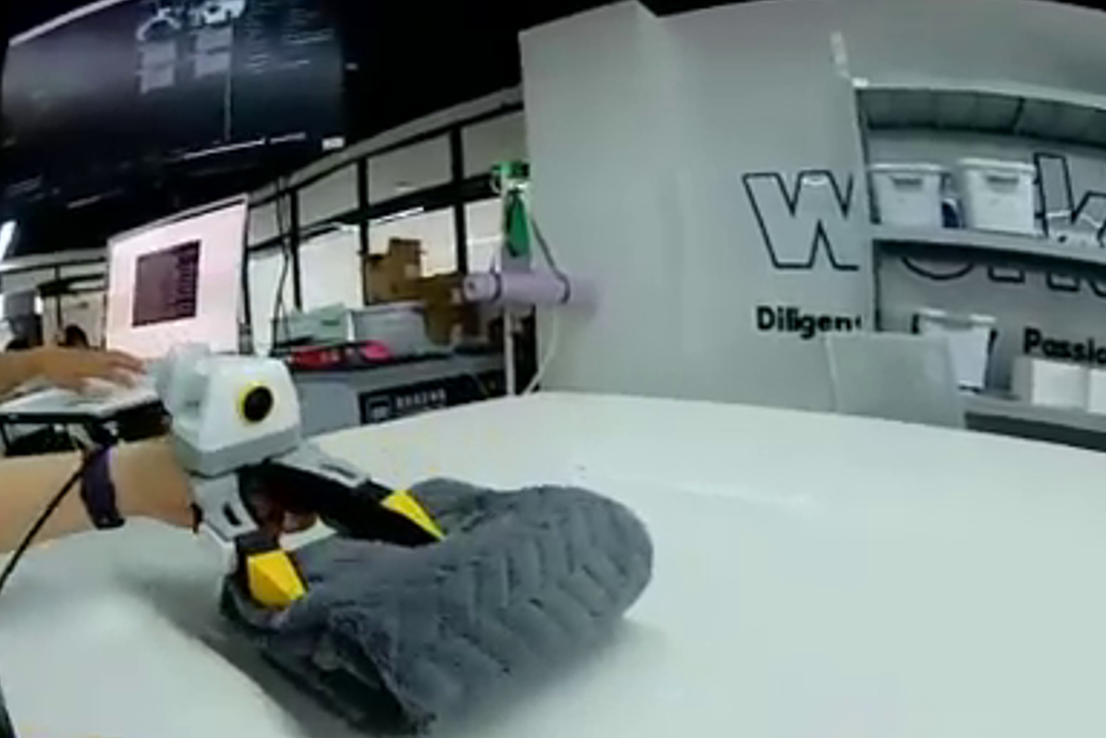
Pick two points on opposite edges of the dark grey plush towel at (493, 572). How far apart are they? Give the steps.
Real size ≈ 18.6 cm
Opposite edges: (288, 675), (623, 508)
Apparent size = sqrt((623 - 288)^2 + (675 - 508)^2) = 374 px
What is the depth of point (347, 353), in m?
2.560
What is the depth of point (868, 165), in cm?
167.4
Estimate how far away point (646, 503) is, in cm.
49.1
